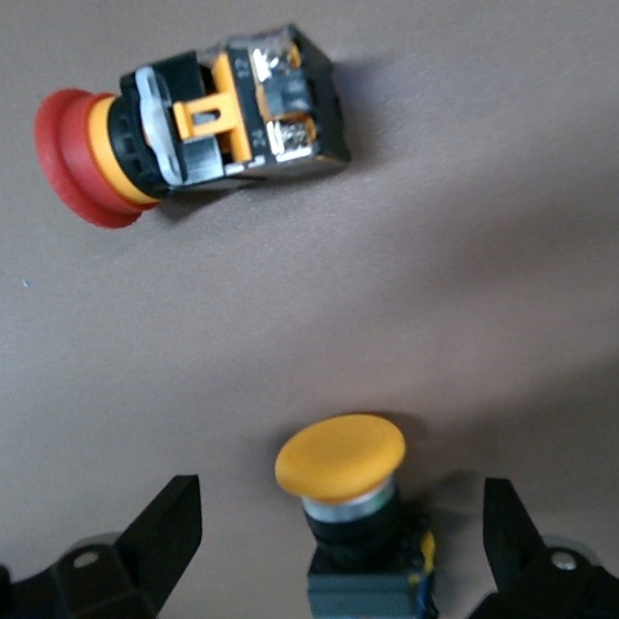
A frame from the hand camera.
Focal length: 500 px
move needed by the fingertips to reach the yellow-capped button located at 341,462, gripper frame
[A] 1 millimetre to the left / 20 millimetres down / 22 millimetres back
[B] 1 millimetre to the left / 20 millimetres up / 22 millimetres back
B

